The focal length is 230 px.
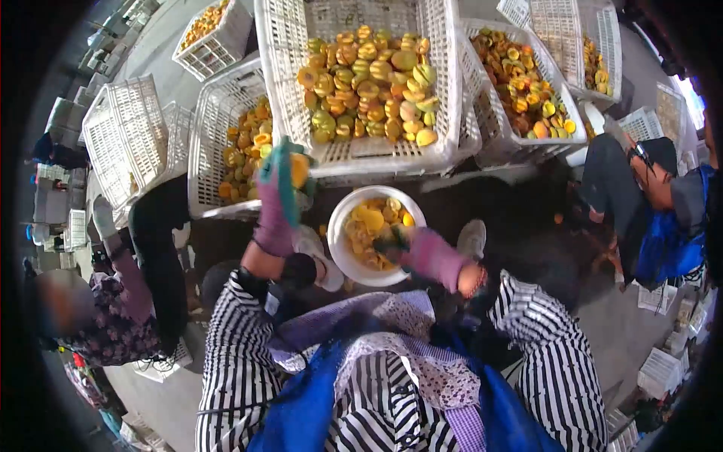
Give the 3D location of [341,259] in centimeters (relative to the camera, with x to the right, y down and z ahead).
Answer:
(-8.0, 8.3, 61.1)

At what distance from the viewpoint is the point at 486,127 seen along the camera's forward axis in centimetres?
61.7

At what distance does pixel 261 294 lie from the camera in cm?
29.1

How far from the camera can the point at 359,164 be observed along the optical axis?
1.545 feet

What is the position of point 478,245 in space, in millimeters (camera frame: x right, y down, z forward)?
(354, 58, 712)

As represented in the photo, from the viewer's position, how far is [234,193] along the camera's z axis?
0.709 metres

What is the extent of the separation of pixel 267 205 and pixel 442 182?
0.673m

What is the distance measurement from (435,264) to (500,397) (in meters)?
0.196

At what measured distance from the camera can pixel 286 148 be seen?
0.271m

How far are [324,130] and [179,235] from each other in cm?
91.9

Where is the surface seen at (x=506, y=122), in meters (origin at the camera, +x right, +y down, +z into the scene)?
(0.359, -0.284, 0.497)

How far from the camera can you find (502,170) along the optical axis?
77.7 centimetres

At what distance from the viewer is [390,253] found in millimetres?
334

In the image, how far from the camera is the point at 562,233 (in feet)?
2.446

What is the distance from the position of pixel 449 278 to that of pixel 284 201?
241mm

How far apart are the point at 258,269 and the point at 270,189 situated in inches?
4.37

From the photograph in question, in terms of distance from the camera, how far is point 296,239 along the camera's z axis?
78.9 cm
